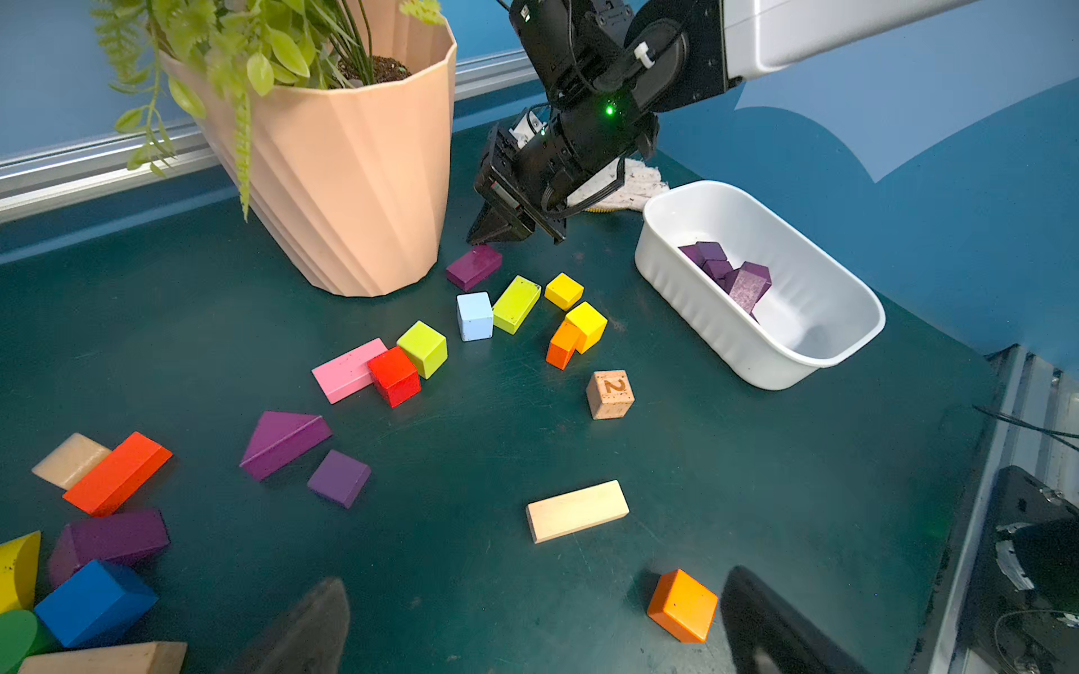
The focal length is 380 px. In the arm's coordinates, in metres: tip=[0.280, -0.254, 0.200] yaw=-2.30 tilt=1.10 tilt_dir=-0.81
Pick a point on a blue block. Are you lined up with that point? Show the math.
Blue block: pixel (93, 600)
Going straight down, the gripper lands at: (490, 629)
Error right in the picture ≈ -0.218 m
Error up in the picture ≈ 0.011 m
Picture right, in the arm's axes = (cos(yaw), sin(yaw)) = (cos(-2.30), sin(-2.30)) = (-0.666, -0.746)
Picture up, in the arm's axes = (-sin(yaw), cos(yaw)) = (0.746, -0.666)
Move = error right * picture right + error up * picture up = -0.218 * (-0.666, -0.746) + 0.011 * (0.746, -0.666) = (0.153, 0.155) m
Target = tip + move = (0.280, -0.254) + (0.153, 0.155) = (0.433, -0.099) m
Length of the move = sqrt(0.153^2 + 0.155^2) = 0.218 m
Lined up (within 0.02 m)? 0.218 >= 0.02, so no
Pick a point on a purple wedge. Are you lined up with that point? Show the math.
Purple wedge: pixel (282, 440)
Going straight down, the gripper lands at: (490, 629)
Error right in the picture ≈ -0.152 m
Error up in the picture ≈ 0.103 m
Picture right, in the arm's axes = (cos(yaw), sin(yaw)) = (cos(-2.30), sin(-2.30)) = (-0.666, -0.746)
Picture up, in the arm's axes = (-sin(yaw), cos(yaw)) = (0.746, -0.666)
Move = error right * picture right + error up * picture up = -0.152 * (-0.666, -0.746) + 0.103 * (0.746, -0.666) = (0.178, 0.045) m
Target = tip + move = (0.280, -0.254) + (0.178, 0.045) = (0.458, -0.209) m
Length of the move = sqrt(0.178^2 + 0.045^2) = 0.184 m
Lined up (within 0.02 m)? 0.184 >= 0.02, so no
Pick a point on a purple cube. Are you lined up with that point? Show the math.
Purple cube: pixel (339, 477)
Going straight down, the gripper lands at: (490, 629)
Error right in the picture ≈ -0.112 m
Error up in the picture ≈ 0.084 m
Picture right, in the arm's axes = (cos(yaw), sin(yaw)) = (cos(-2.30), sin(-2.30)) = (-0.666, -0.746)
Picture up, in the arm's axes = (-sin(yaw), cos(yaw)) = (0.746, -0.666)
Move = error right * picture right + error up * picture up = -0.112 * (-0.666, -0.746) + 0.084 * (0.746, -0.666) = (0.137, 0.028) m
Target = tip + move = (0.280, -0.254) + (0.137, 0.028) = (0.417, -0.226) m
Length of the move = sqrt(0.137^2 + 0.028^2) = 0.140 m
Lined up (within 0.02 m)? 0.140 >= 0.02, so no
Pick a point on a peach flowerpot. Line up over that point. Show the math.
Peach flowerpot: pixel (349, 192)
Going straight down, the gripper lands at: (490, 629)
Error right in the picture ≈ -0.122 m
Error up in the picture ≈ 0.240 m
Picture right, in the arm's axes = (cos(yaw), sin(yaw)) = (cos(-2.30), sin(-2.30)) = (-0.666, -0.746)
Picture up, in the arm's axes = (-sin(yaw), cos(yaw)) = (0.746, -0.666)
Move = error right * picture right + error up * picture up = -0.122 * (-0.666, -0.746) + 0.240 * (0.746, -0.666) = (0.260, -0.069) m
Target = tip + move = (0.280, -0.254) + (0.260, -0.069) = (0.540, -0.323) m
Length of the move = sqrt(0.260^2 + (-0.069)^2) = 0.269 m
Lined up to begin with (within 0.02 m)? 0.269 >= 0.02, so no
